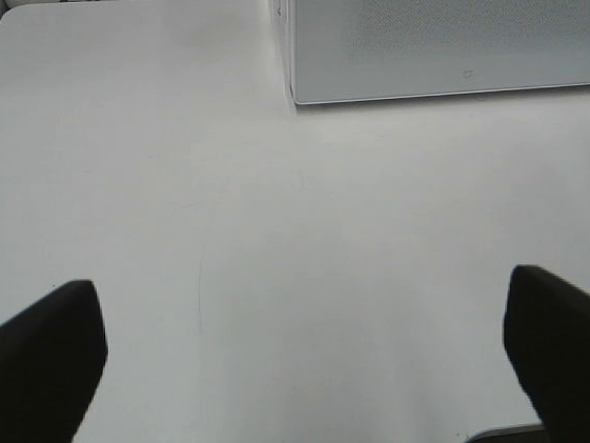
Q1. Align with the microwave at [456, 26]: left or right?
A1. right

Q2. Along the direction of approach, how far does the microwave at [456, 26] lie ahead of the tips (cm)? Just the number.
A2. 41.3

